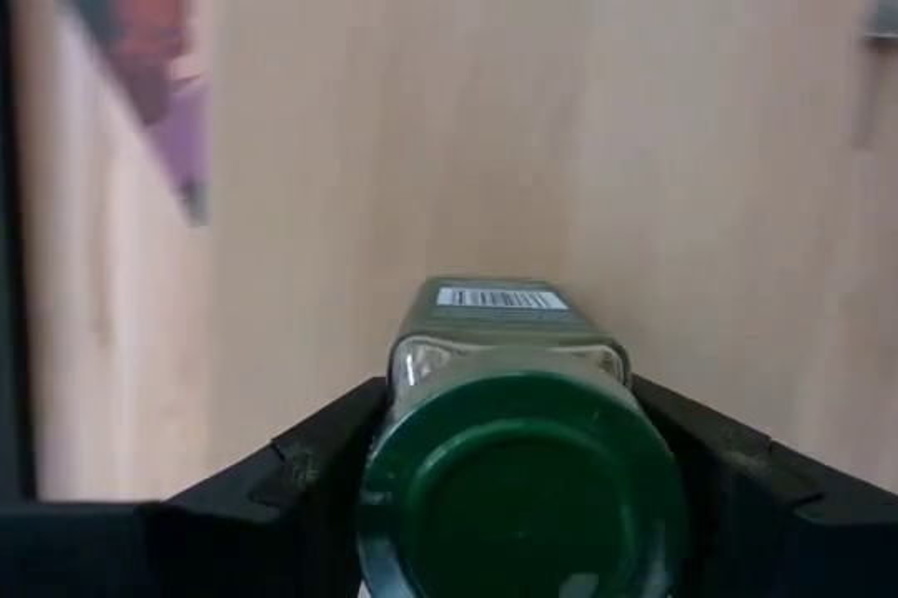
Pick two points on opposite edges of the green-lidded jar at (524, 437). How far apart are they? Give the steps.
True span ≈ 3.6 cm
Edge pixels: (378, 437), (661, 437)
Span in the image = 661 - 378 = 283 px
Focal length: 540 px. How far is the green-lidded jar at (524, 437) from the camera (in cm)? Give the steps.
Depth = focal length · true span / span in the image = 540 · 3.6 / 283 = 6.9 cm
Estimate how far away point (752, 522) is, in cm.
6.4
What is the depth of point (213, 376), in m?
0.19
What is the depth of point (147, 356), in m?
0.35
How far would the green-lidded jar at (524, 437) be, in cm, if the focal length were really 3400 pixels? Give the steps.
Depth = focal length · true span / span in the image = 3400 · 3.6 / 283 = 43.3 cm
